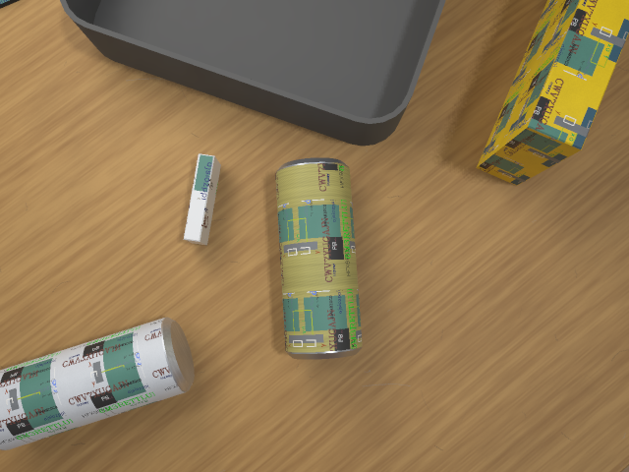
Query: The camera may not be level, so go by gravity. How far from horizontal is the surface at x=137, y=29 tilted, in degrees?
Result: 0°
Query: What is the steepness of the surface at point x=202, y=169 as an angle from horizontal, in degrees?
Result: 0°
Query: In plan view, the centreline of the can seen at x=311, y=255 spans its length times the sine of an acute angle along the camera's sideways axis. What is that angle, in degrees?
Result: 3°
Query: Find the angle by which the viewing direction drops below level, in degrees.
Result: 84°
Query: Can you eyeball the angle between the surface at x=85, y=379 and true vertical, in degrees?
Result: 83°
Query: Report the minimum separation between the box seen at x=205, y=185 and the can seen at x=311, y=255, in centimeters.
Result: 4.5 centimetres
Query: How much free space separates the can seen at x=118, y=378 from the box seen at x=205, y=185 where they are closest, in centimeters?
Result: 5.5 centimetres
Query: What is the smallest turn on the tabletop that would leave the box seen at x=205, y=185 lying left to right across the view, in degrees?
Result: 82°
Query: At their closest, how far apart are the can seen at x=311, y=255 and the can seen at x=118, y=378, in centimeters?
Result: 6.8 centimetres
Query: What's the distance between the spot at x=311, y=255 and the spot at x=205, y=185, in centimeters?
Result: 9.4 centimetres
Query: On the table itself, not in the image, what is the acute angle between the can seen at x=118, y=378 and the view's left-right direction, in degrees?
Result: 18°
